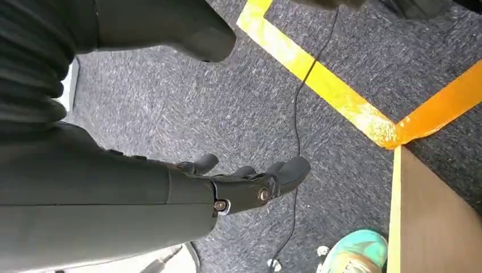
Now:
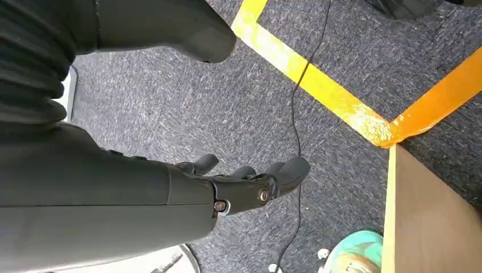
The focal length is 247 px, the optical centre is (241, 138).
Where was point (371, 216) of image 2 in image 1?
[372, 216]
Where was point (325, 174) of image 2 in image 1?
[328, 173]
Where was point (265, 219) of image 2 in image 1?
[265, 215]
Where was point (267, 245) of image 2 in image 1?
[267, 240]
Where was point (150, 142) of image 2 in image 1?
[152, 135]
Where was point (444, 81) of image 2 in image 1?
[454, 83]
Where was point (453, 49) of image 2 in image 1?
[464, 51]
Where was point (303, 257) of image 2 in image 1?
[302, 253]
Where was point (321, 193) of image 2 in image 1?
[323, 191]
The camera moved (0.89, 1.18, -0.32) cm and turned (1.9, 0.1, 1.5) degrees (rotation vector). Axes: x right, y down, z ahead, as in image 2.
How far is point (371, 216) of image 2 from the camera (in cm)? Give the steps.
Match in image 1: (372, 216)
Lens distortion: small
With the camera's turn undone = (372, 216) rotated by (-1.9, -0.1, -1.5) degrees = (375, 222)
Disparity in y = 222 - 216 = 6 px, too small to triangulate
Depth ≈ 62.2 cm
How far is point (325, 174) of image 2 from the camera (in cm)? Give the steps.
Match in image 1: (328, 173)
Lens distortion: small
With the camera's turn undone = (328, 173) rotated by (-1.9, -0.1, -1.5) degrees = (329, 179)
Disparity in y = 179 - 174 = 5 px, too small to triangulate
Depth ≈ 65.2 cm
